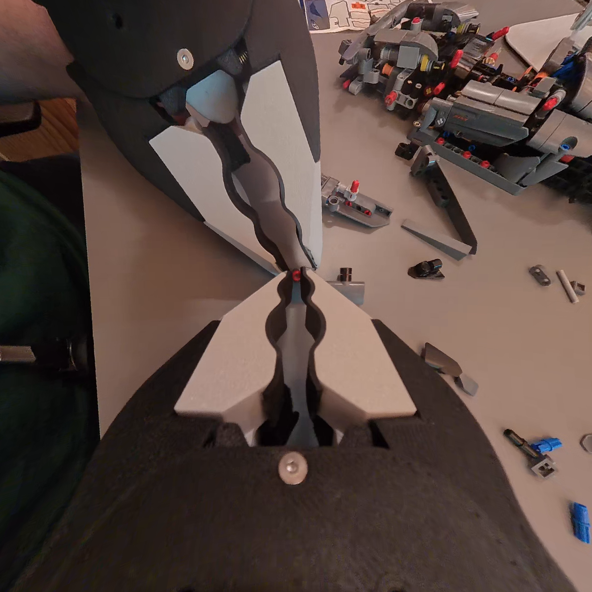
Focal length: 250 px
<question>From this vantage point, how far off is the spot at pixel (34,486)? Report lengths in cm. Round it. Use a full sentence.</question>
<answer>As far as I can tell, the spot at pixel (34,486) is 12 centimeters from the camera.</answer>
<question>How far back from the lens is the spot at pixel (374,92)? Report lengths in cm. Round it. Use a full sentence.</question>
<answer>In camera coordinates, the spot at pixel (374,92) has a depth of 24 centimeters.</answer>
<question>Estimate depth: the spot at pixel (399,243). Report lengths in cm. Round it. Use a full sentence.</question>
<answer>In this image, the depth of the spot at pixel (399,243) is roughly 18 centimeters.</answer>
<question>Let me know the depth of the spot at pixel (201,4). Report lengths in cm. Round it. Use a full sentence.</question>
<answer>The depth at the spot at pixel (201,4) is 9 centimeters.</answer>
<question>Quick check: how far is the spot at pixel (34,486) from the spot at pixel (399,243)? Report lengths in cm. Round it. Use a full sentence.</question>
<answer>Between the spot at pixel (34,486) and the spot at pixel (399,243), the distance is 25 centimeters.</answer>
